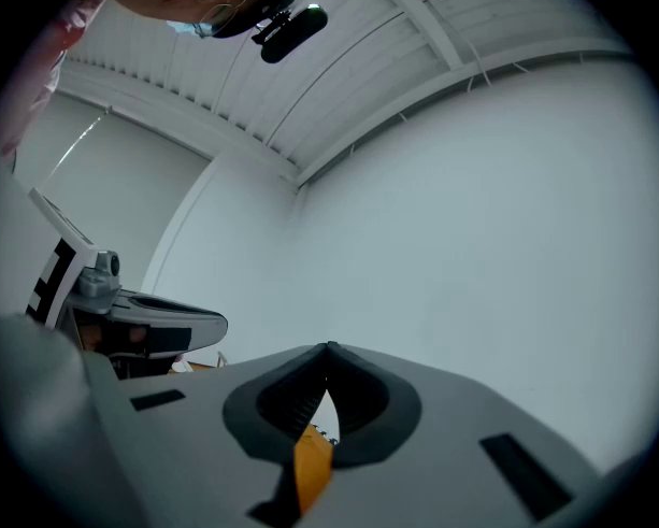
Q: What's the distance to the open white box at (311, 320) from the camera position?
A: no open white box visible
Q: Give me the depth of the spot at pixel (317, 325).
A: approx. 79.6 cm
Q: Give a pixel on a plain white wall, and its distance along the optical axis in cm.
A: (480, 222), 41.1 cm
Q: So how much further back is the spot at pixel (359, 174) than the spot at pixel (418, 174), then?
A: approx. 37.1 cm
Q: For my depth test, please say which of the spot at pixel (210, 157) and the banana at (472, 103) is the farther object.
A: banana not found
